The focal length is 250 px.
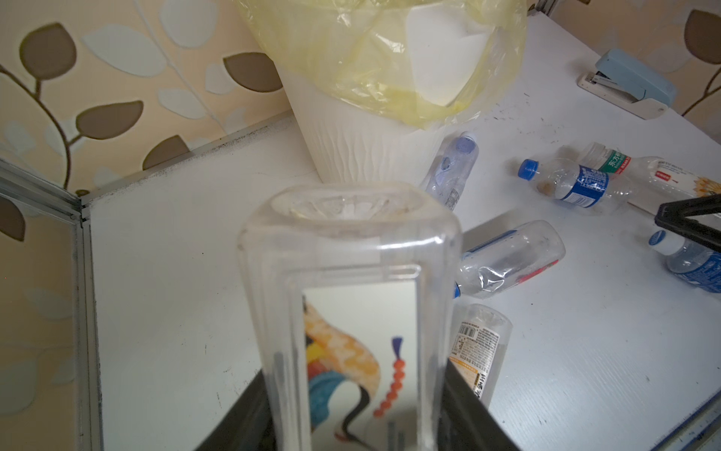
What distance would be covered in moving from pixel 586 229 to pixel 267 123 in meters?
0.619

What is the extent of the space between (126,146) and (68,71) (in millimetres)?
130

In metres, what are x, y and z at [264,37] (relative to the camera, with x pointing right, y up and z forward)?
(-0.079, 0.146, 0.209)

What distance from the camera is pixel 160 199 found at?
46.5cm

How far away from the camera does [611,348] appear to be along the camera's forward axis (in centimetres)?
34.4

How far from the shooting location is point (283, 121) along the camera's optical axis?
52.5cm

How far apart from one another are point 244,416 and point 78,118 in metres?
0.571

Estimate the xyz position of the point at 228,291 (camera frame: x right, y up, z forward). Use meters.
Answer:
(-0.205, -0.098, 0.395)

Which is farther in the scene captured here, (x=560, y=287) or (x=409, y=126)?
(x=560, y=287)

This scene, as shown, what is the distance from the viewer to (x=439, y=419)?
77 millimetres

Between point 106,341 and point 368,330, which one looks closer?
point 368,330

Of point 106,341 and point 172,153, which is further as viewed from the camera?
point 172,153

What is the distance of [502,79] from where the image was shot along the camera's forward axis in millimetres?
244

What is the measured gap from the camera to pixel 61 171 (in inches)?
17.50

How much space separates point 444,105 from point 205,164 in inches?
17.98

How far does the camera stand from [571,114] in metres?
0.501

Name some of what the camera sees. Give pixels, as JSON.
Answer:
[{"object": "square clear bottle", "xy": [351, 273]}]

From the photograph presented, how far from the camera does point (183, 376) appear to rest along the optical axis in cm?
35.3
